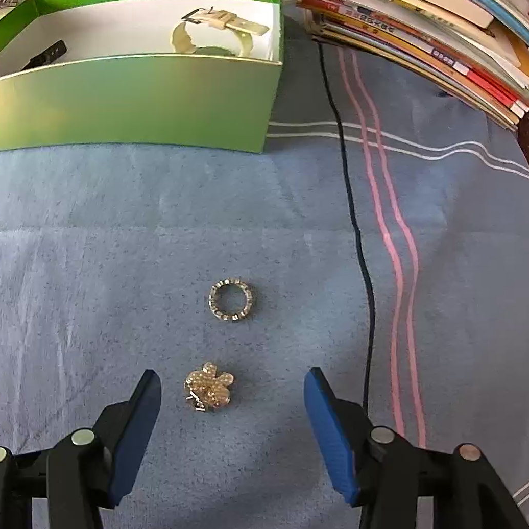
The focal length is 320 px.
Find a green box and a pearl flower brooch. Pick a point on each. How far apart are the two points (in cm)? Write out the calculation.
Green box: at (116, 101), depth ≈ 14.9 cm
Pearl flower brooch: at (209, 386), depth ≈ 14.5 cm
Gap across the image ≈ 16.7 cm
Depth gap = 14.9 − 14.5 = 0.4 cm
Total distance = √(gap across the image² + depth gap²) = √(16.7² + 0.4²) = 16.7 cm
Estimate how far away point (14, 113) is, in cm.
14.6
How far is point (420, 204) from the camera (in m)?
0.189
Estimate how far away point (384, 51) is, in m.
0.223
